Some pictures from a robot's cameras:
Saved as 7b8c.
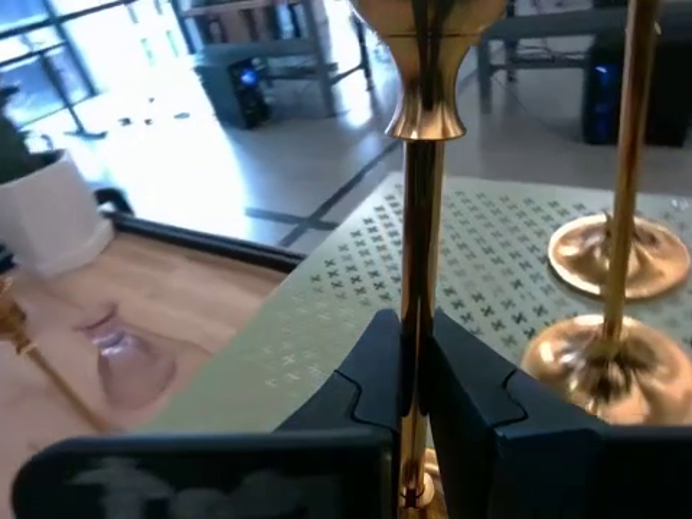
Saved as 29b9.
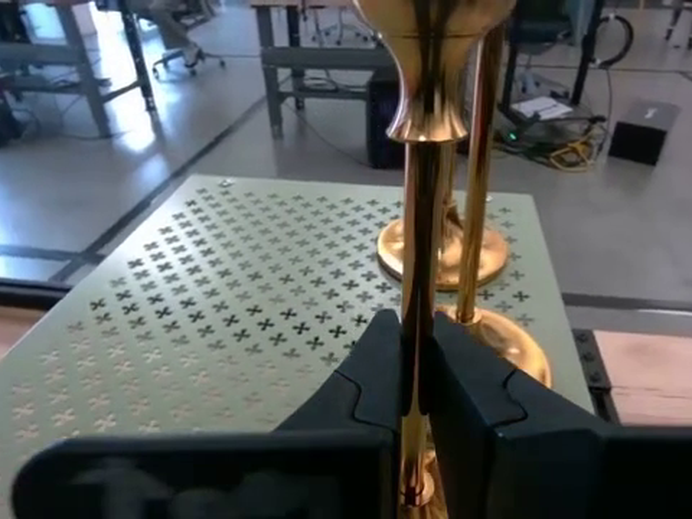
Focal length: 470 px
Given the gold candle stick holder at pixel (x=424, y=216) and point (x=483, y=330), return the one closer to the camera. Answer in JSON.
{"result": "gold candle stick holder at pixel (x=424, y=216)"}

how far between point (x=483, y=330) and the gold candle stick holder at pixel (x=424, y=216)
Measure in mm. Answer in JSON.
{"result_mm": 110}

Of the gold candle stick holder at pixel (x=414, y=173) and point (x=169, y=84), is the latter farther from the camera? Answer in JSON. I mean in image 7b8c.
{"result": true}

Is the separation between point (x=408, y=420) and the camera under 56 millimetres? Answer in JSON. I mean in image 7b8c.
{"result": false}

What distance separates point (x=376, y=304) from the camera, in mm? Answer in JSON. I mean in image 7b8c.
{"result_mm": 259}

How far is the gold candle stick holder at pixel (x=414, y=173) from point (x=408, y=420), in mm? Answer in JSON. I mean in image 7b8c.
{"result_mm": 50}

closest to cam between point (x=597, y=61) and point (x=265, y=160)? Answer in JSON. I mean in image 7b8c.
{"result": "point (x=597, y=61)"}

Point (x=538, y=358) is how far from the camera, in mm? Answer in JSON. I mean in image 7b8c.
{"result_mm": 200}

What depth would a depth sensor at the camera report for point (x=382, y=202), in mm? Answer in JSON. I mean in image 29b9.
{"result_mm": 294}

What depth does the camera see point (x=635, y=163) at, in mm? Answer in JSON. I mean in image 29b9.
{"result_mm": 2659}

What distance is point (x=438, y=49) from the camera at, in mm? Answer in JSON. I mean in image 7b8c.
{"result_mm": 71}

